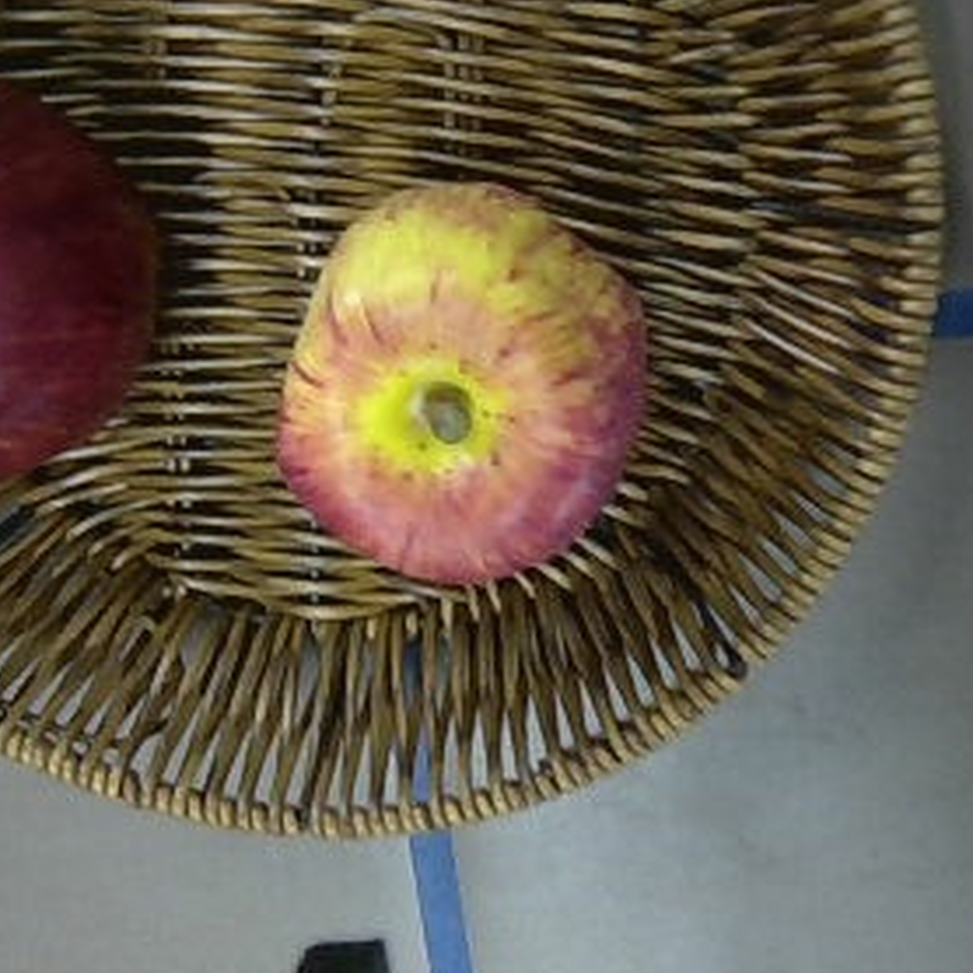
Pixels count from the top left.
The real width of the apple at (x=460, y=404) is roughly 6.2 cm.
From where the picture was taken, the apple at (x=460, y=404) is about 28.9 cm away.
